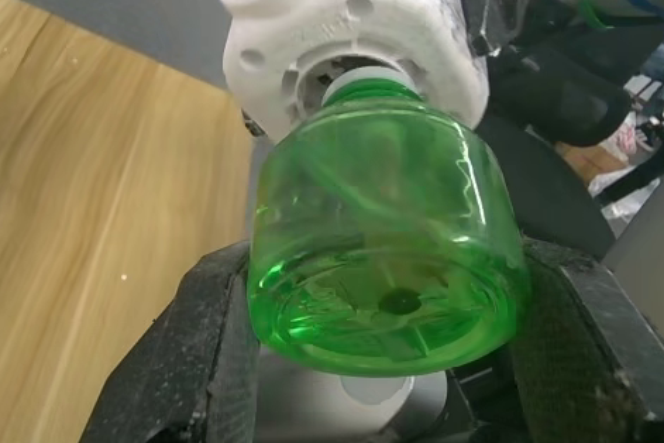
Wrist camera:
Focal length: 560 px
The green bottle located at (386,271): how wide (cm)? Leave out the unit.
4
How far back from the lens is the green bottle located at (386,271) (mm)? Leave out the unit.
75
